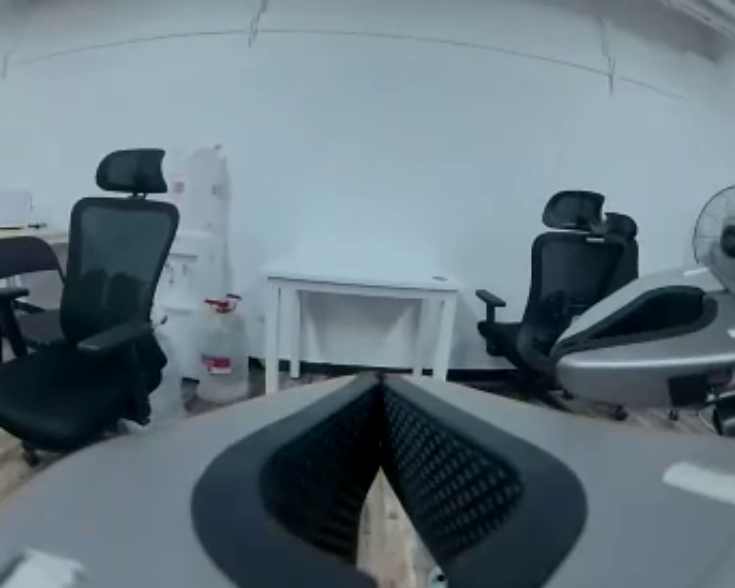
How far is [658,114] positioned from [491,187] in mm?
1531

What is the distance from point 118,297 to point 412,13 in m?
2.12

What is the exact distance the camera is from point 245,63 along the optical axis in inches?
61.42

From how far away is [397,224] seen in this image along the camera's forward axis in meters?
1.80

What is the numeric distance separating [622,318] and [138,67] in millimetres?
2613

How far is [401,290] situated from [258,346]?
1.10 m

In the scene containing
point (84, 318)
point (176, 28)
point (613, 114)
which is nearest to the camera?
point (84, 318)

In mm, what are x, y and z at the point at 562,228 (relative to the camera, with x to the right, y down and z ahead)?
(857, -260, 1271)

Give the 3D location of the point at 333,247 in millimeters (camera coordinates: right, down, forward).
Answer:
(-197, -260, 1836)

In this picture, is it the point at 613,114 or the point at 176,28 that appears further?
the point at 613,114

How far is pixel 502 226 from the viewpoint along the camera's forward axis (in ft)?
5.94

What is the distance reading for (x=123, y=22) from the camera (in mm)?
1445

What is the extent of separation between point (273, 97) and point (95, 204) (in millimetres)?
1137

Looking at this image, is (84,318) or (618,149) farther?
(618,149)

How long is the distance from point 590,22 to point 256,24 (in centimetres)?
230.2

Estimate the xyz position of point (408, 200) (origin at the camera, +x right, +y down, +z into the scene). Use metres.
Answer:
(0.232, -0.525, 1.770)

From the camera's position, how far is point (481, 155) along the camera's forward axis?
1.71m

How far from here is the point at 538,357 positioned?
1382 millimetres

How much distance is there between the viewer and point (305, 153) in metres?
1.70

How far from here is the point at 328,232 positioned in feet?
5.95

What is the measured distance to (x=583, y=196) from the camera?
47.60 inches

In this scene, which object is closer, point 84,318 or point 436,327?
point 84,318

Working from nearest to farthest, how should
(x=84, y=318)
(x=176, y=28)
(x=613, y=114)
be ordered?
(x=84, y=318), (x=176, y=28), (x=613, y=114)
